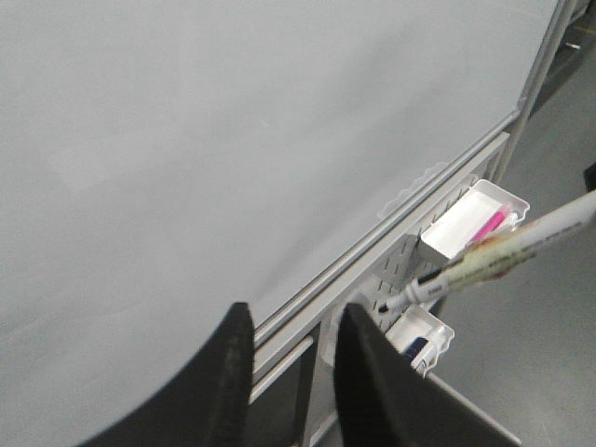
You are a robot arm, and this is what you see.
What's the distance to the spot at x=367, y=46 from the camera position?
roughly 27.5cm
How far back from the lens is the spot at x=283, y=274?
roughly 33.0cm
How much farther from the camera is the spot at x=344, y=295 than the spot at x=169, y=33?
roughly 28.4cm
Distance from the spot at x=399, y=428 to the spot at x=292, y=39?
roughly 19.2cm
